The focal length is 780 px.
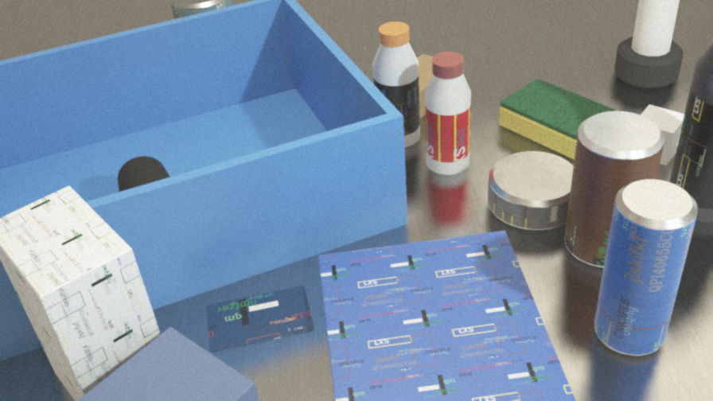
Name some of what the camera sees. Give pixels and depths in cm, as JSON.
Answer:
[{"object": "can", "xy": [603, 172], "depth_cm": 60.8}, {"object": "card", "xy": [258, 318], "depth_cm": 65.1}, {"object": "bottle", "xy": [399, 76], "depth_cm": 78.1}, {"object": "sponge", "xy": [548, 114], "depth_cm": 80.8}]

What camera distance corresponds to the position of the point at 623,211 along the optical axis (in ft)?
1.725

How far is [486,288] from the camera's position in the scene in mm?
634

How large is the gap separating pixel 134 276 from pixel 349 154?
0.226 metres

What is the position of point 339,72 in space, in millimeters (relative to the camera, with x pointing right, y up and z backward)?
(-17, 125, -758)

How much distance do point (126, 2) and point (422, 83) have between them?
56.3cm

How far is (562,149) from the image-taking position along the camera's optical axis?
2.618 feet

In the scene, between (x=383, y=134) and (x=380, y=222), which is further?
(x=380, y=222)

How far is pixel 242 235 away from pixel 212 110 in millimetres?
296

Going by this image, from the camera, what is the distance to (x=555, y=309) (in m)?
0.637

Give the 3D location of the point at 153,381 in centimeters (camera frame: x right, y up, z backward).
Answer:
(-13.2, -11.7, -50.3)

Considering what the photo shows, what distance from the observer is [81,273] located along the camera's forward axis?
47.9 centimetres

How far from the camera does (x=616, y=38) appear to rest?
3.251 ft

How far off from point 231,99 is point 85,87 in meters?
0.165

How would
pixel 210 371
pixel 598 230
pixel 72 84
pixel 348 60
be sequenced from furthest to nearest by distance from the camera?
pixel 72 84, pixel 348 60, pixel 598 230, pixel 210 371

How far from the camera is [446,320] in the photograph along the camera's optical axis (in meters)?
0.610

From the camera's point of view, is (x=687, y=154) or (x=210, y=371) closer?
(x=210, y=371)

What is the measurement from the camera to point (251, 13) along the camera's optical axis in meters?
0.868
